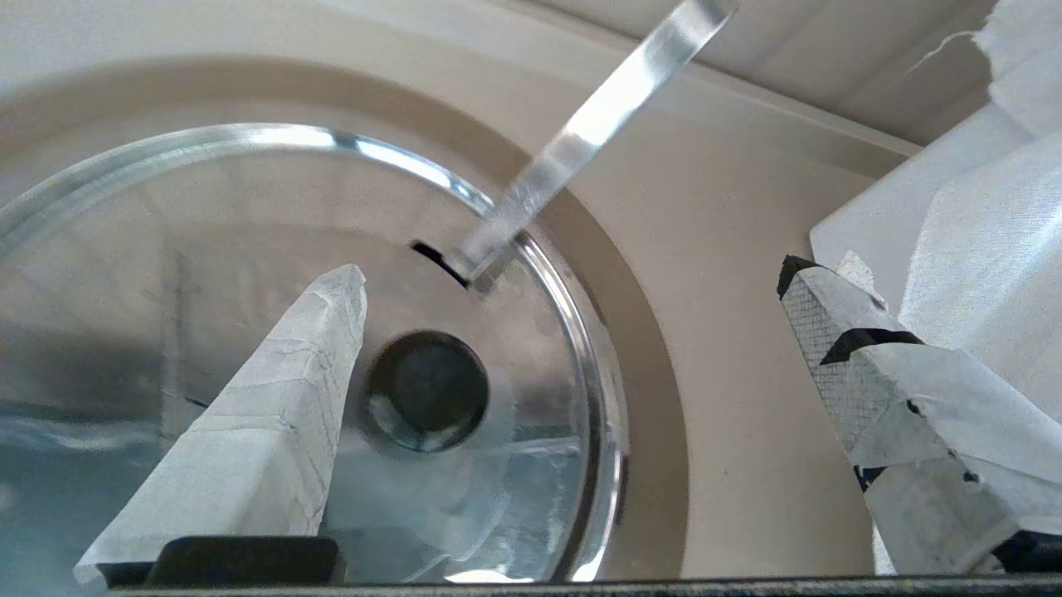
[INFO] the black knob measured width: 5 cm.
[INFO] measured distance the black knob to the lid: 11 cm.
